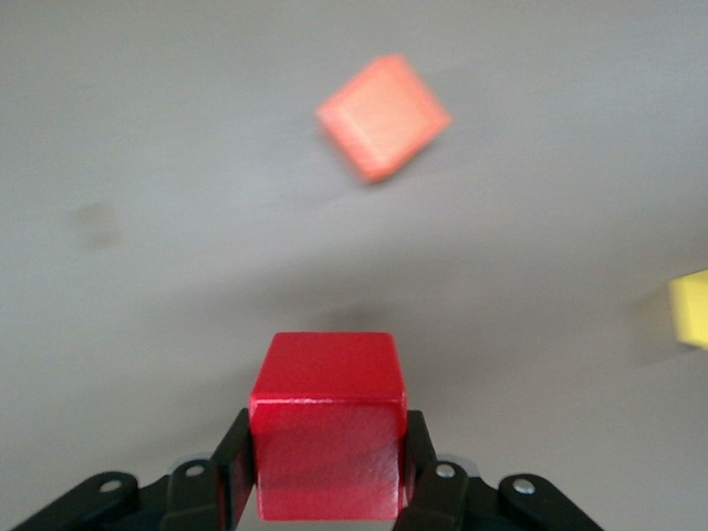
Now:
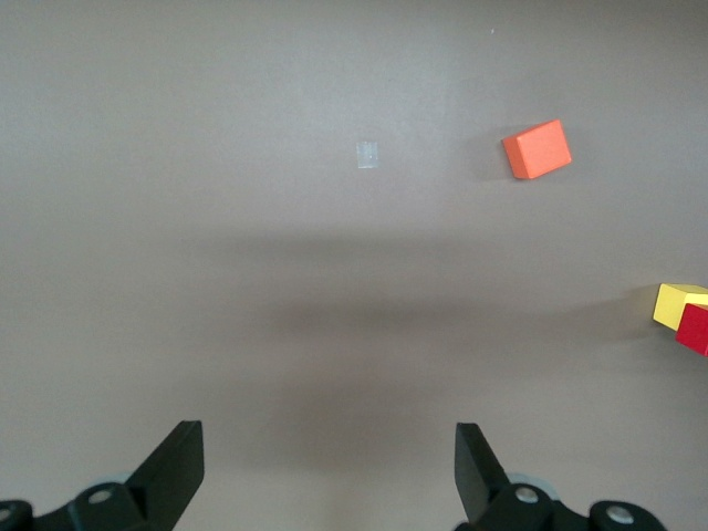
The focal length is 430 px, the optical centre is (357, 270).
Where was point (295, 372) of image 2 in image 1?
out of view
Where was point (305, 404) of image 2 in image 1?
out of view
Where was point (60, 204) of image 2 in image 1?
out of view
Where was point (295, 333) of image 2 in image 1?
out of view
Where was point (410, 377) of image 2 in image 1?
out of view
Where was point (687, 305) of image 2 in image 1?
out of view
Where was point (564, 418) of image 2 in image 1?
out of view
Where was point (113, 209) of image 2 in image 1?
out of view
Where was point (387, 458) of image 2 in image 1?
out of view
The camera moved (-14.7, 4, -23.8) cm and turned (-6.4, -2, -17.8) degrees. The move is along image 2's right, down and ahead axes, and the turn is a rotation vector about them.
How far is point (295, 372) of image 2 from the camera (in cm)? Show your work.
In image 1: out of view, so can't triangulate
Estimated depth ≈ 57.9 cm
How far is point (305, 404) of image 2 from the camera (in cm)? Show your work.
In image 1: out of view, so can't triangulate
Estimated depth ≈ 59.1 cm
